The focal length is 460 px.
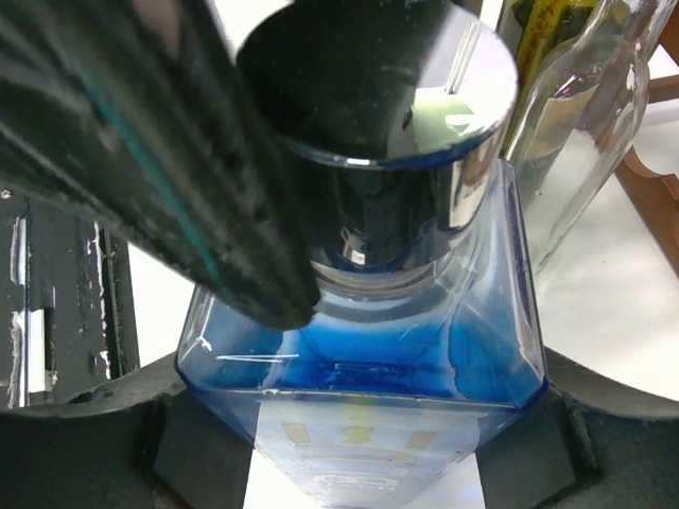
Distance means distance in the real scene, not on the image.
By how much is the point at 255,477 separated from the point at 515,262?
0.296 meters

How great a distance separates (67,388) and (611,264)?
44.6 centimetres

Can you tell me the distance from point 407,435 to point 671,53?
37.5 cm

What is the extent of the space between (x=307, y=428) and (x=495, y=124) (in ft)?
0.212

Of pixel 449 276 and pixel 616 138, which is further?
pixel 616 138

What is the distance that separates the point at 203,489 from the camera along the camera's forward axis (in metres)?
0.089

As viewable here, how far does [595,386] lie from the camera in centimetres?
7.6

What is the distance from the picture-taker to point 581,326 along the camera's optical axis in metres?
0.349

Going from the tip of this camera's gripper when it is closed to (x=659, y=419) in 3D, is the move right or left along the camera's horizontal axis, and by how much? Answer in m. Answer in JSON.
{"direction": "right", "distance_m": 0.025}

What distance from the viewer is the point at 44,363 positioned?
0.368 m

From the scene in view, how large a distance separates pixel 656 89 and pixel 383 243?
1.594 feet

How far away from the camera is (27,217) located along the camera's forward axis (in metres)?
0.433

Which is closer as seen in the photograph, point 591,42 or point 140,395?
point 140,395

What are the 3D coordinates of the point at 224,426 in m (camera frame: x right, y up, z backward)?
(-0.025, -0.038, -0.102)

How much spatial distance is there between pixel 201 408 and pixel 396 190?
60 millimetres

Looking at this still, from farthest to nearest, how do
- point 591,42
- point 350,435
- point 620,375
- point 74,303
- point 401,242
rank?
1. point 74,303
2. point 620,375
3. point 591,42
4. point 350,435
5. point 401,242

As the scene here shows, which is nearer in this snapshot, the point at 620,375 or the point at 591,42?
the point at 591,42

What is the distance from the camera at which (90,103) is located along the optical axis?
1.54 inches

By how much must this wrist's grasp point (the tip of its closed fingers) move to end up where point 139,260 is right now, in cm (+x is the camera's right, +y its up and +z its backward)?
(-18.1, 1.2, -26.0)

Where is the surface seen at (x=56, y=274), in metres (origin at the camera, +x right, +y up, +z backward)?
(-0.241, -0.017, -0.405)

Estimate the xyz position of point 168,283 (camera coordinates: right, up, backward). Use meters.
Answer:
(-0.144, -0.025, -0.397)

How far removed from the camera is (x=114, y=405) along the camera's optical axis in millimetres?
67

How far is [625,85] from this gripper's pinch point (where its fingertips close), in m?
0.154

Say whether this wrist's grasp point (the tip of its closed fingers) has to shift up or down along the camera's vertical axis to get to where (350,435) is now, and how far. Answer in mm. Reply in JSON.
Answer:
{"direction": "down", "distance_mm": 18}

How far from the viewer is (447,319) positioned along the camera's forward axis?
74 mm

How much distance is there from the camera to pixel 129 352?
0.370 m

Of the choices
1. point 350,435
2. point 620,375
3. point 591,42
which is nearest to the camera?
point 350,435
